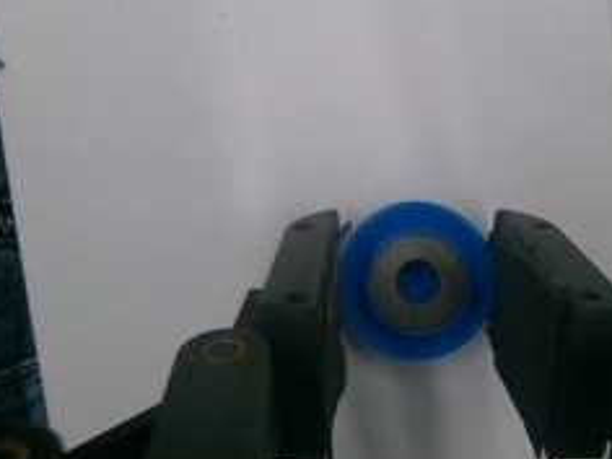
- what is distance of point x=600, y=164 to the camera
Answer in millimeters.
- 105 millimeters.
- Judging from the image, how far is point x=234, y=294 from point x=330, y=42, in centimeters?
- 5.3 centimeters.
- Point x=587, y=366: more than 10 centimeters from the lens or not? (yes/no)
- No.
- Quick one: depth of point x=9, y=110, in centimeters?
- 12.0 centimeters.
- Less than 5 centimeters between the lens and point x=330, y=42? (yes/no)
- No.
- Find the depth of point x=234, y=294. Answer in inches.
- 4.5 inches.
